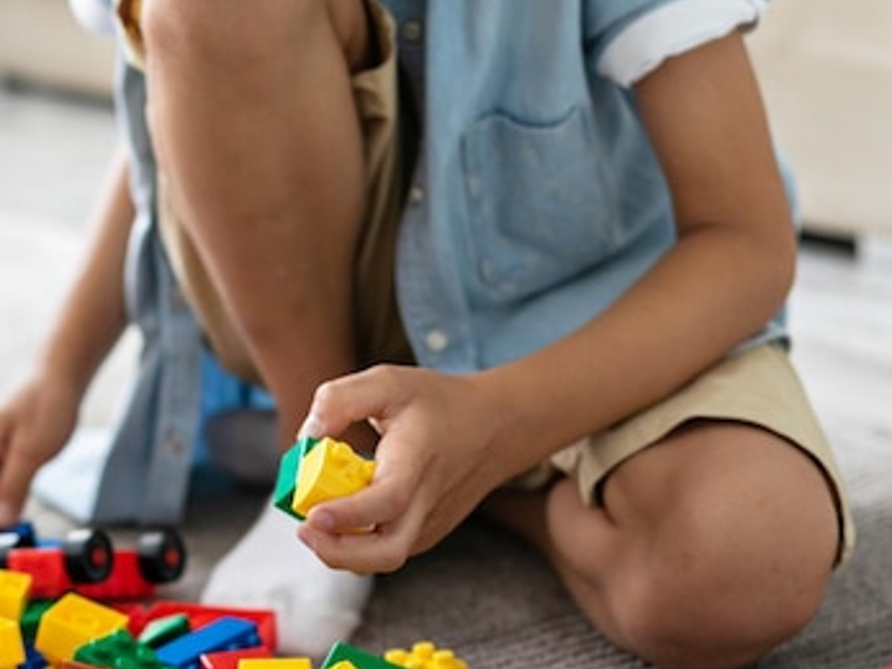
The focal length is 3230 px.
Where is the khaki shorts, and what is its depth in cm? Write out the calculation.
Pixel: (384, 330)
Endpoints: (127, 52), (847, 500)
Size in pixels = sqrt((847 - 127)^2 + (500 - 52)^2) = 848 px
Real size: about 37.2 cm
Distance from the camera = focal length * real size / size in pixels = 3230 * 37.2 / 848 = 141.7 cm
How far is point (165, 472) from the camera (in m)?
1.575
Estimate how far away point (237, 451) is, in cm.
160.5
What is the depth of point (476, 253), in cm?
144.3
